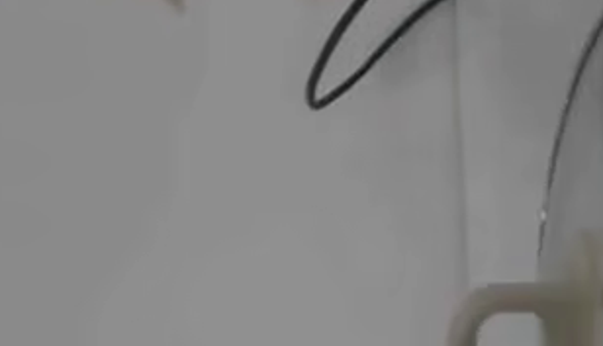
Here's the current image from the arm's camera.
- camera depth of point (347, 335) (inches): 21
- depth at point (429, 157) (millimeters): 550
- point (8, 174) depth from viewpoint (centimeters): 55
